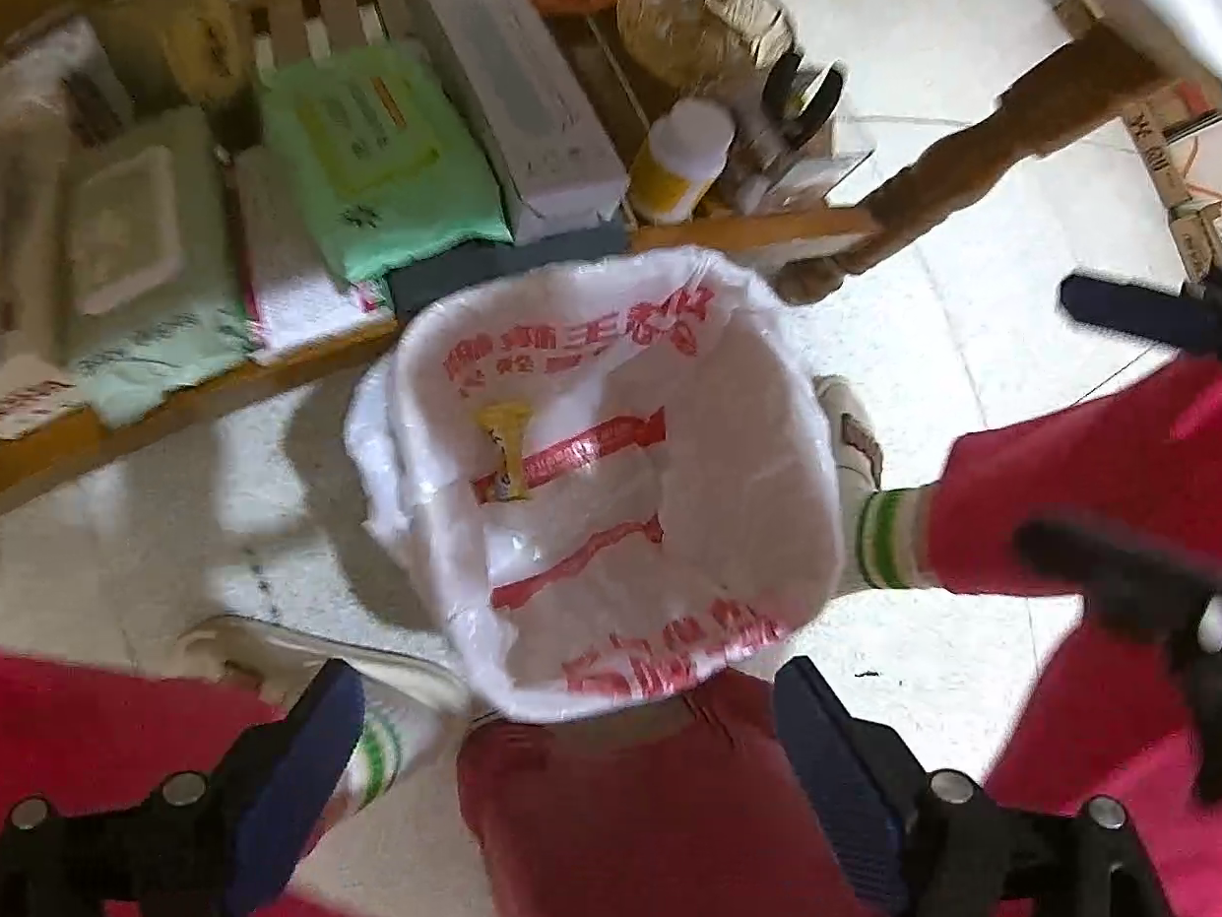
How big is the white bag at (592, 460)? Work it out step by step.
Actual span ≈ 22.9 cm
Endpoints: (544, 269), (653, 697)
Span in the image = √((653 - 544)² + (697 - 269)²) = 442 px
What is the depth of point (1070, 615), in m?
0.677
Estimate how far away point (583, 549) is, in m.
0.489
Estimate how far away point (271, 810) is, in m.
0.070
